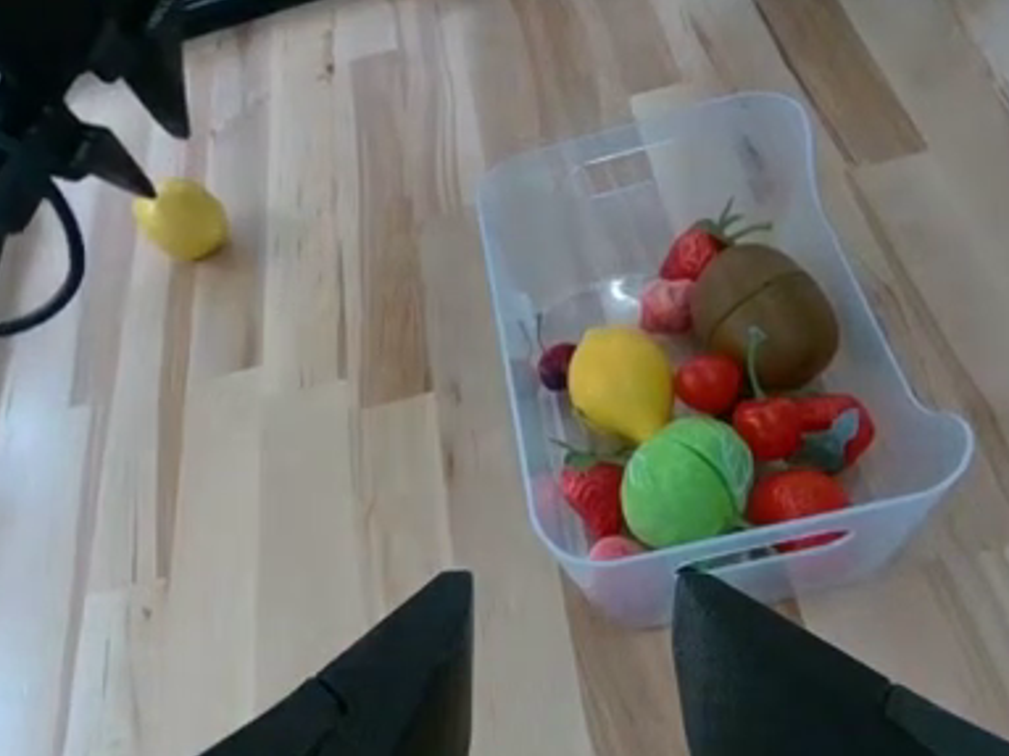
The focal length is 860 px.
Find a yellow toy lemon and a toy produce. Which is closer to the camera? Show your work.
Yellow toy lemon: at (180, 214), depth ~ 46.9 cm
Toy produce: at (691, 464), depth ~ 30.3 cm
Comparison: 30.3 < 46.9
Closer to the camera: toy produce
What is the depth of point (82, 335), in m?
0.482
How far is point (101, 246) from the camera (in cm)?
51.7
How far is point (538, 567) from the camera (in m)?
0.352
